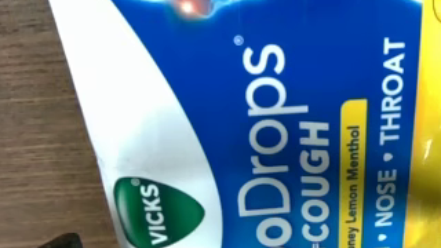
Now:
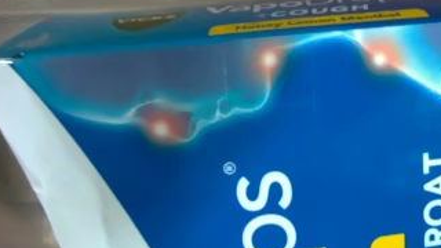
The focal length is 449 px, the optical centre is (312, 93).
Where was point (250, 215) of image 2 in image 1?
moved
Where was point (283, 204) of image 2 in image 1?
moved
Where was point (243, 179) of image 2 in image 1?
moved
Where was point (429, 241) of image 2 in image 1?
moved
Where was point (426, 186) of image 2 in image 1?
moved
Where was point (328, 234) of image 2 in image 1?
moved
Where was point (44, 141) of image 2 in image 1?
moved
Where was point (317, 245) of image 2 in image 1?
moved
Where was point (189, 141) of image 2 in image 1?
moved
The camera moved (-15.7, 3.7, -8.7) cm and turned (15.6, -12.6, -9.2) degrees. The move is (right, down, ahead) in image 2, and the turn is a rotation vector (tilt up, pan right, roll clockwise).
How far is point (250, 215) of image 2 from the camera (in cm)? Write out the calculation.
In image 1: it moved, so can't triangulate
Estimated depth: about 6.5 cm
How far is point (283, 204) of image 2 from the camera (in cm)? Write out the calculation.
In image 1: it moved, so can't triangulate
Estimated depth: about 6.4 cm
